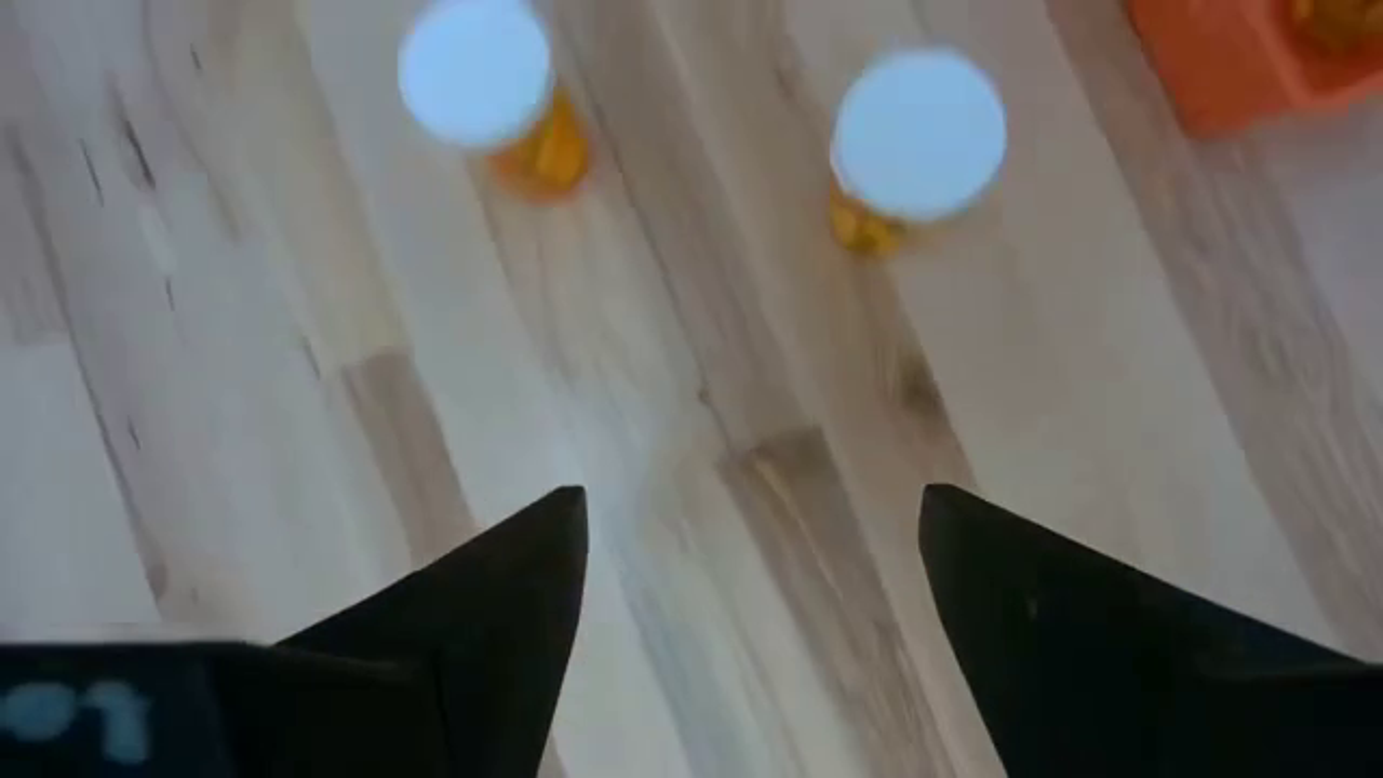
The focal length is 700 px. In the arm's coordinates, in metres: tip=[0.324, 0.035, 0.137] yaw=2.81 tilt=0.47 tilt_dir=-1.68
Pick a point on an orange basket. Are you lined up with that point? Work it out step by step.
Orange basket: pixel (1245, 72)
Going straight down, the gripper lands at: (770, 493)
Offset right in the image ≈ 0.140 m
Offset up in the image ≈ 0.123 m
Image right, in the arm's axes = (cos(yaw), sin(yaw)) = (cos(2.81), sin(2.81)) = (-0.946, 0.326)
Image up, in the arm's axes = (-sin(yaw), cos(yaw)) = (-0.326, -0.946)
Move = offset right * image right + offset up * image up = 0.140 * (-0.946, 0.326) + 0.123 * (-0.326, -0.946) = (-0.173, -0.071) m
New position = tip + move = (0.324, 0.035) + (-0.173, -0.071) = (0.151, -0.036) m
Length of the move = sqrt((-0.173)^2 + (-0.071)^2) = 0.187 m
Lined up (within 0.02 m)? 0.187 >= 0.02, so no
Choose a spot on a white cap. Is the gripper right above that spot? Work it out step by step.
White cap: pixel (919, 141)
Going straight down, the gripper lands at: (770, 493)
Offset right in the image ≈ 0.042 m
Offset up in the image ≈ 0.095 m
Image right, in the arm's axes = (cos(yaw), sin(yaw)) = (cos(2.81), sin(2.81)) = (-0.946, 0.326)
Image up, in the arm's axes = (-sin(yaw), cos(yaw)) = (-0.326, -0.946)
Move = offset right * image right + offset up * image up = 0.042 * (-0.946, 0.326) + 0.095 * (-0.326, -0.946) = (-0.071, -0.076) m
New position = tip + move = (0.324, 0.035) + (-0.071, -0.076) = (0.253, -0.041) m
Length of the move = sqrt((-0.071)^2 + (-0.076)^2) = 0.104 m
Lined up (within 0.02 m)? 0.104 >= 0.02, so no
